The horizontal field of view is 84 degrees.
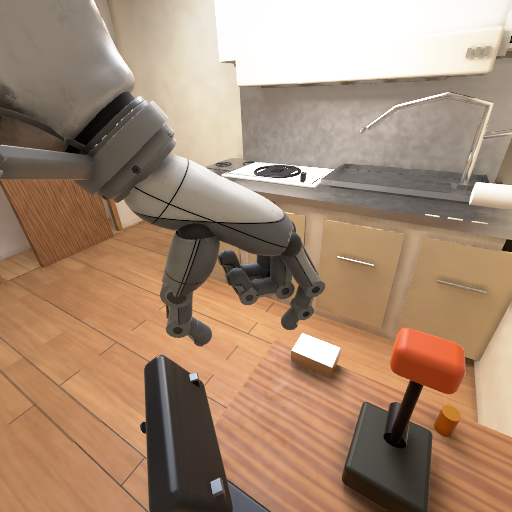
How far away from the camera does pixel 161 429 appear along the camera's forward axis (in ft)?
0.935

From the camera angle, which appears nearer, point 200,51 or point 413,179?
point 413,179

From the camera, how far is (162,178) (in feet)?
0.515

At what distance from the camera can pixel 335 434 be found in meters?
0.639

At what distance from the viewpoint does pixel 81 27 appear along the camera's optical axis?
130 millimetres

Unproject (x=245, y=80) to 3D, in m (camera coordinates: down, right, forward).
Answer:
(-1.329, -0.079, 2.136)

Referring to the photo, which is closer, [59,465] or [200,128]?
[59,465]

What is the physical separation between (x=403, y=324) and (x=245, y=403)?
1.445 meters

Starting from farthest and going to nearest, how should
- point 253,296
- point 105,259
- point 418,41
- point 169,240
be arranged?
point 169,240, point 105,259, point 418,41, point 253,296

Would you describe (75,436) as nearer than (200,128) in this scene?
Yes

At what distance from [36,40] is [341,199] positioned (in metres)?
1.724

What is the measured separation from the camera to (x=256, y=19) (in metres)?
2.011

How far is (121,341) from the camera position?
197.7cm

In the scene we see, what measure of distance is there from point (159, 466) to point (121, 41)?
12.993 ft

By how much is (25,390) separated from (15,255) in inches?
82.84

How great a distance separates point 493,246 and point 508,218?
0.167 metres

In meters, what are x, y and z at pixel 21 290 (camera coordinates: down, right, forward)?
(0.312, -2.122, 2.553)

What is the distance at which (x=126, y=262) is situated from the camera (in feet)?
9.594

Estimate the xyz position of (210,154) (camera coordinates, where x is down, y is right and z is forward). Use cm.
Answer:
(-110.8, -49.7, 308.1)

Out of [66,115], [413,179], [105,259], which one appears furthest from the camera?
[105,259]

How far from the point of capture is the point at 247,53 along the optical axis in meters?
2.147

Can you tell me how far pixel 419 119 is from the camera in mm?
1937

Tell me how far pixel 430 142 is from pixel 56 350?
116.08 inches
